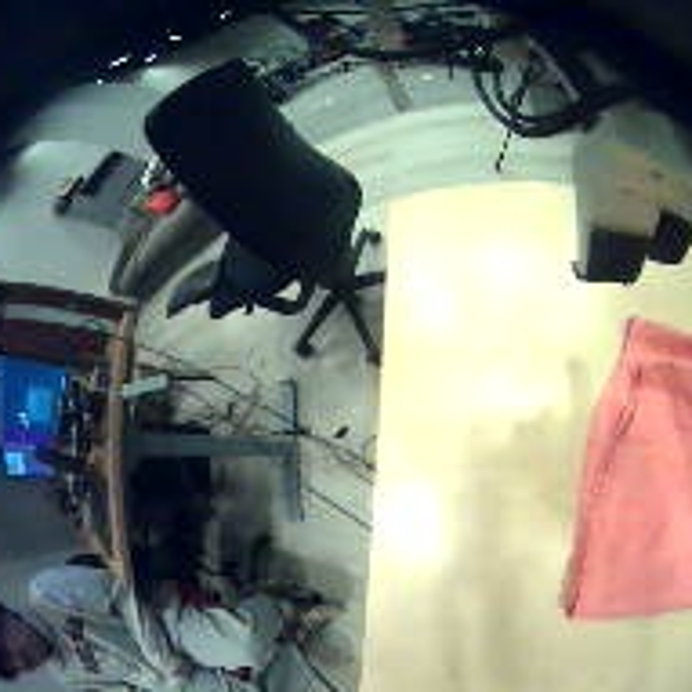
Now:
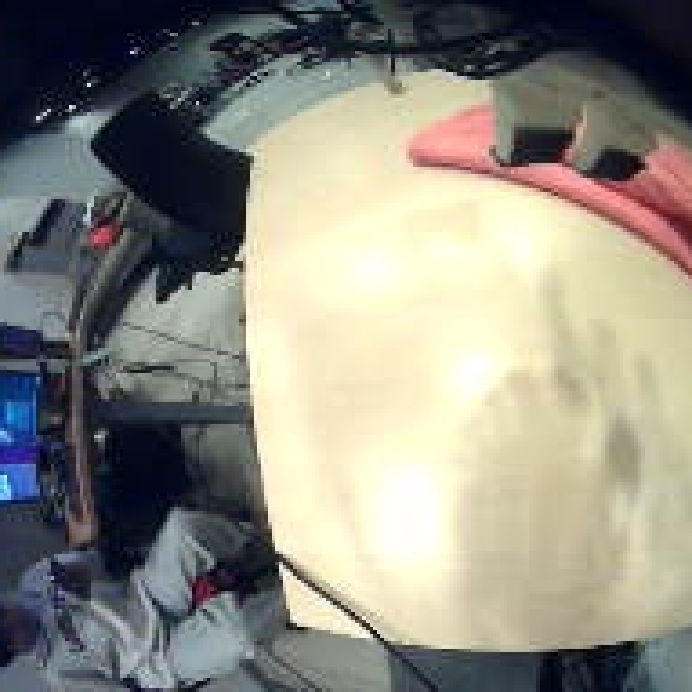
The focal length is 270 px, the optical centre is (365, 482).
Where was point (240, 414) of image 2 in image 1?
[280, 454]
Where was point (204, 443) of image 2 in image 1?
[233, 458]
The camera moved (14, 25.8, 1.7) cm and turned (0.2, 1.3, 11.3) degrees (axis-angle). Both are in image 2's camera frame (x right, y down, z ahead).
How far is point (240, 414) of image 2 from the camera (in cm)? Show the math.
In image 1: (280, 454)
Lens distortion: too large to triangulate
Depth by eye ≈ 111.3 cm
